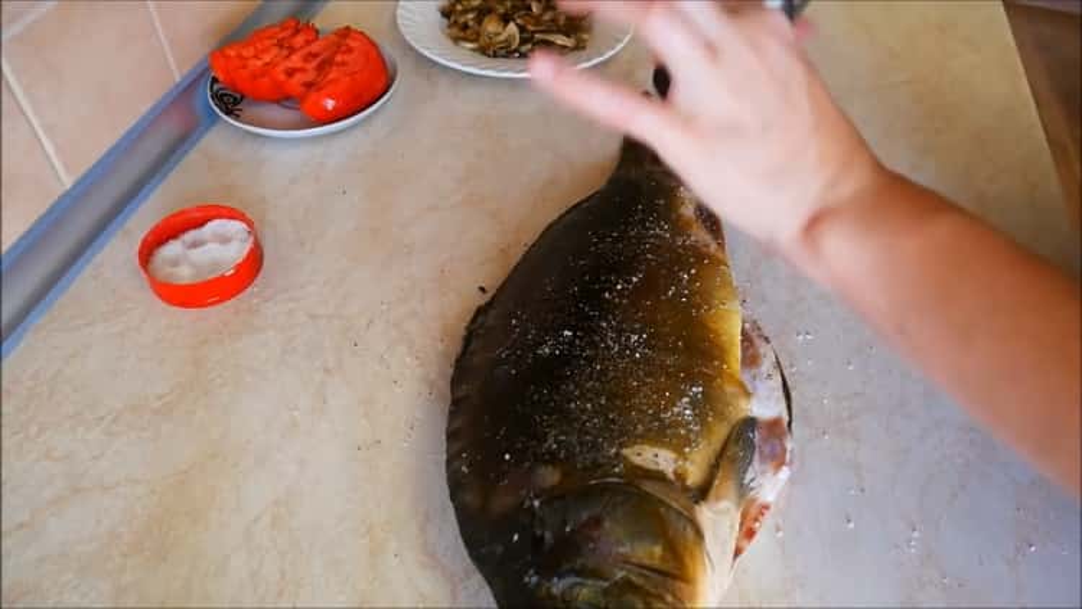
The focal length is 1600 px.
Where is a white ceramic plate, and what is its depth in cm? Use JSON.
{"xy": [286, 110], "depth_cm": 128.0}
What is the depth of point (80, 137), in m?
1.091
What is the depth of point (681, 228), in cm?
108.6
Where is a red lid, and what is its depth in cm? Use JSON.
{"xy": [211, 285], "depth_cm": 110.8}
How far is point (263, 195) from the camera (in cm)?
121.1
